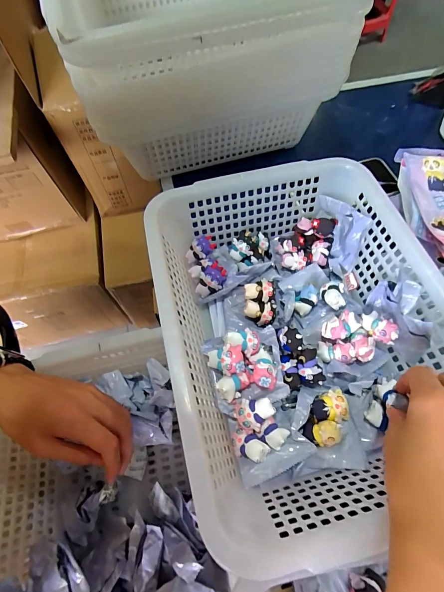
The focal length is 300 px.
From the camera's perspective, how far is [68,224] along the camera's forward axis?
925 millimetres

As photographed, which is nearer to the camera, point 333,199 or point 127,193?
point 333,199

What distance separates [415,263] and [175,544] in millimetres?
386

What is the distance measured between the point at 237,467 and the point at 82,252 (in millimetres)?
791

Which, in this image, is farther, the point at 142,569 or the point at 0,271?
the point at 0,271

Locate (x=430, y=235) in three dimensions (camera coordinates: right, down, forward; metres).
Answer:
(0.272, -0.078, 0.391)

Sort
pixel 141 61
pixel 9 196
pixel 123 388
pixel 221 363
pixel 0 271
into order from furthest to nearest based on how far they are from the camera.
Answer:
1. pixel 0 271
2. pixel 9 196
3. pixel 123 388
4. pixel 141 61
5. pixel 221 363

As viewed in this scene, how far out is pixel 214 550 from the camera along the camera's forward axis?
195 mm

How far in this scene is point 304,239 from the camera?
14.91 inches

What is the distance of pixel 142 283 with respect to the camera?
0.840m

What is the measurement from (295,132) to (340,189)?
0.172 meters

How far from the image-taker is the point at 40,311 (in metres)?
0.884

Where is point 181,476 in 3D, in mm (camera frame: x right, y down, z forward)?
(-52, 232, 385)

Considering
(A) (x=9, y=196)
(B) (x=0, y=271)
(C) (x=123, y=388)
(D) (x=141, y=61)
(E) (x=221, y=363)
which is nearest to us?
(E) (x=221, y=363)

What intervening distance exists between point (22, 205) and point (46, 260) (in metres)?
0.162

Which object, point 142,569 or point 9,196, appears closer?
point 142,569

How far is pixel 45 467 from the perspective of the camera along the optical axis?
384 mm

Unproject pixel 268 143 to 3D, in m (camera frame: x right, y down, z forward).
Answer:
(0.074, -0.243, 0.477)

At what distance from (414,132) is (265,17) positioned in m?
0.395

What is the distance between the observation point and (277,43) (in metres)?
0.331

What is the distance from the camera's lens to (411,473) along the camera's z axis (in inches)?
7.10

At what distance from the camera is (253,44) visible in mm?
320

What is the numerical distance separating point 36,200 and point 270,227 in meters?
0.721
